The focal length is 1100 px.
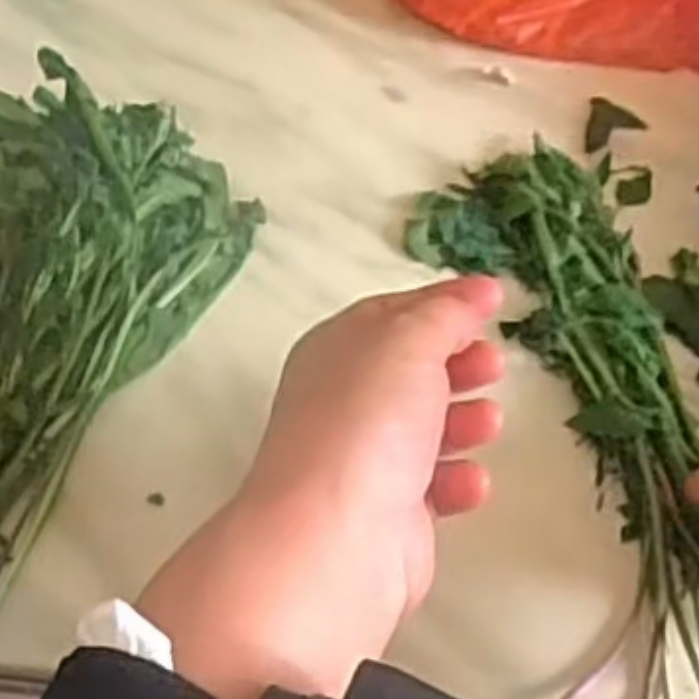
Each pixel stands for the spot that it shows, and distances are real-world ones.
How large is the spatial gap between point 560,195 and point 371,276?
0.099 meters

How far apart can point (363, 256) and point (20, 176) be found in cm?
16.5

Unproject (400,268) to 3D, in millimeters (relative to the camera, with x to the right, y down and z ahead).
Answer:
(24, -38, 532)

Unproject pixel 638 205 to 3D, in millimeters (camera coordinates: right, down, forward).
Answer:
(144, -72, 574)

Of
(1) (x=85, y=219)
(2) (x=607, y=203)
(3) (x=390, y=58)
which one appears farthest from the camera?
(3) (x=390, y=58)

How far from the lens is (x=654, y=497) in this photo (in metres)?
0.453

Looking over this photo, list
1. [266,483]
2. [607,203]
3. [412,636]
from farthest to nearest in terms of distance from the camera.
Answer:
[607,203] → [412,636] → [266,483]

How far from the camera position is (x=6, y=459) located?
0.415 meters

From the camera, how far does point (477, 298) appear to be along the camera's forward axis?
0.385 m

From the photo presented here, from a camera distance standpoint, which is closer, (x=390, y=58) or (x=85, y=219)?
(x=85, y=219)

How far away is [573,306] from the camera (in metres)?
0.513

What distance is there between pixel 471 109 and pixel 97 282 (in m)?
0.248

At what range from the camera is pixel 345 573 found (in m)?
0.276

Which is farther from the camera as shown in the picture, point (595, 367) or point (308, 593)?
point (595, 367)

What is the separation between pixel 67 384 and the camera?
438 millimetres

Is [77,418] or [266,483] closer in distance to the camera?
[266,483]

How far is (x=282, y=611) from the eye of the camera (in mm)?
265

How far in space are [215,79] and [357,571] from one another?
1.268 ft

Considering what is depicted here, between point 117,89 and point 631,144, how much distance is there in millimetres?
273

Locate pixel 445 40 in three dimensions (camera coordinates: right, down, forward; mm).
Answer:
(54, -176, 644)

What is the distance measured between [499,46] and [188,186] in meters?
0.221

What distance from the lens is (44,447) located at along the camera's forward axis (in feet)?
1.411

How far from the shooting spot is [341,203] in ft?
1.819
